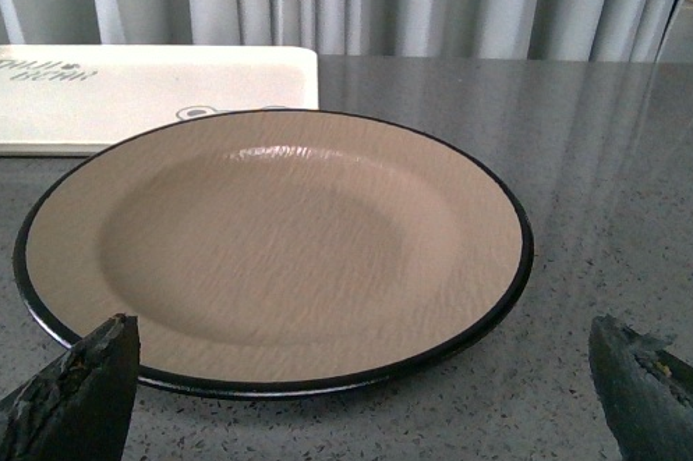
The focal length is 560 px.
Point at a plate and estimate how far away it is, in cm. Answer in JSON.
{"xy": [293, 252], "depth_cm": 27.9}
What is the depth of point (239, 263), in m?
0.27
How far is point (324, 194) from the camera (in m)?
0.32
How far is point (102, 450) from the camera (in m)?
0.09
